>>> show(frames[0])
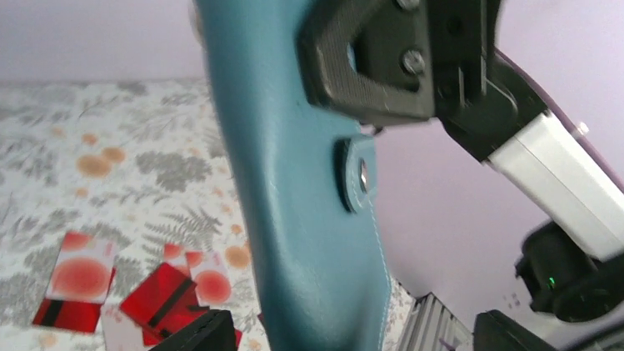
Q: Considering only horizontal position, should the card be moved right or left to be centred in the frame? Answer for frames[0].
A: right
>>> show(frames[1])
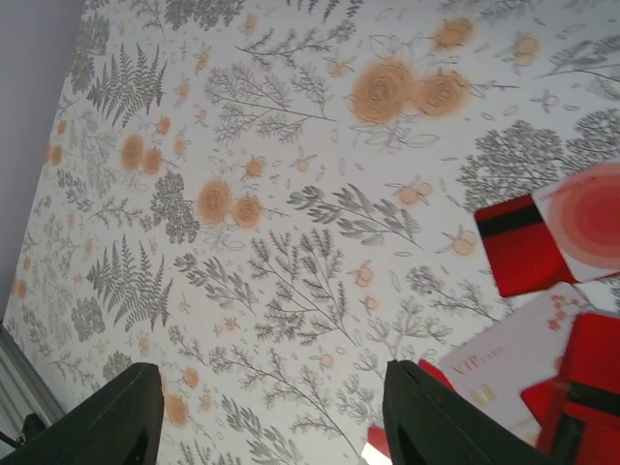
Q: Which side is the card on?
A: right
